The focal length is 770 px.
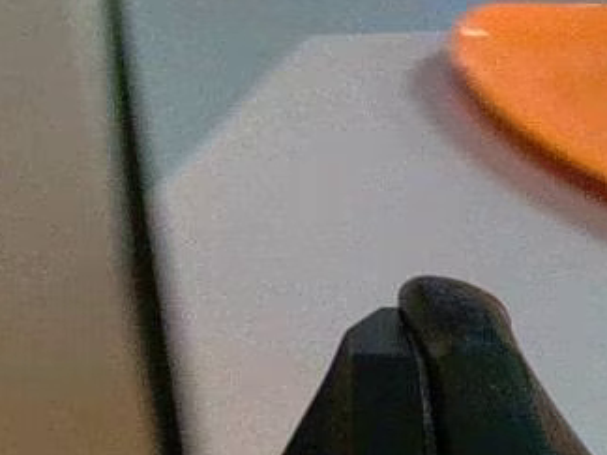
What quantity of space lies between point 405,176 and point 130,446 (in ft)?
0.441

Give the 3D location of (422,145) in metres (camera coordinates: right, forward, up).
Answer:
(0.044, 0.279, 0.030)

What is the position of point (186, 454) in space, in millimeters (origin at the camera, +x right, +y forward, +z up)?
(-25, 163, -48)

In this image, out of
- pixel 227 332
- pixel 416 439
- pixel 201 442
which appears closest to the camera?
pixel 416 439

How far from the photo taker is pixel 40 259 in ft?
0.701

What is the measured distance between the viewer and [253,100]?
1.003 ft

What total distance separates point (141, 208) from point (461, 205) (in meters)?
0.103

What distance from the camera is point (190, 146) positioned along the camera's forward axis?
0.271 m

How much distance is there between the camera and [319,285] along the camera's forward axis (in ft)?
0.686

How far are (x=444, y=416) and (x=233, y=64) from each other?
28.4 centimetres

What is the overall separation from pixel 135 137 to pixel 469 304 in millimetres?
220

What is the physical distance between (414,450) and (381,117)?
24.1 cm

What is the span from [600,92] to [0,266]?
0.242m

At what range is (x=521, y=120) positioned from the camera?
27.2 cm

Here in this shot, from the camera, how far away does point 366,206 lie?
0.799 feet

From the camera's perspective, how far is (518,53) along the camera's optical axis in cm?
33.4

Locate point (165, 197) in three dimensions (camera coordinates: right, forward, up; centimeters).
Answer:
(-4.3, 24.2, 1.0)

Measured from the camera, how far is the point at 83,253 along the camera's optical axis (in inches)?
8.53

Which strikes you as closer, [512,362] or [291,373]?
[512,362]

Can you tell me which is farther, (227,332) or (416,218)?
(416,218)

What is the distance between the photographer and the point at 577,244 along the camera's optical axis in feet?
0.752

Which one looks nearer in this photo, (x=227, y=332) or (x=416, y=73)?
(x=227, y=332)

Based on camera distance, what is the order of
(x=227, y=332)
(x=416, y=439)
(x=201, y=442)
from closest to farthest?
(x=416, y=439) → (x=201, y=442) → (x=227, y=332)
